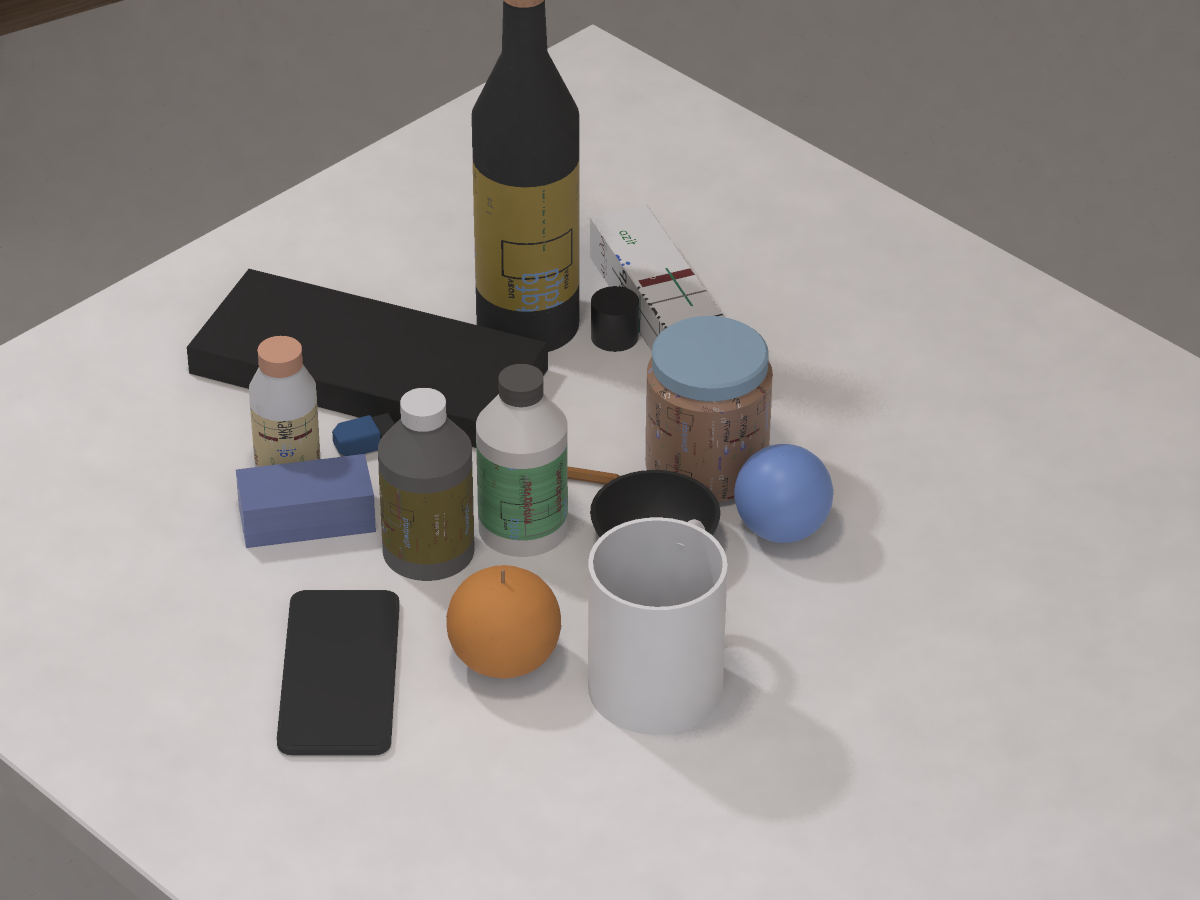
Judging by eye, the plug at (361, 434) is 2.42 m from the camera.
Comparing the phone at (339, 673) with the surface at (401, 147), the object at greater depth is the surface at (401, 147).
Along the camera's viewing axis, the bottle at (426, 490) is 2.28 m out.
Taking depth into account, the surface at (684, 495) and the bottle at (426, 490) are 0.20 m apart.
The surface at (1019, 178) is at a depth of 3.88 m.
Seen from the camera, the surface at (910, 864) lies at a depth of 2.13 m.
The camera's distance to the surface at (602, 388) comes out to 2.49 m.
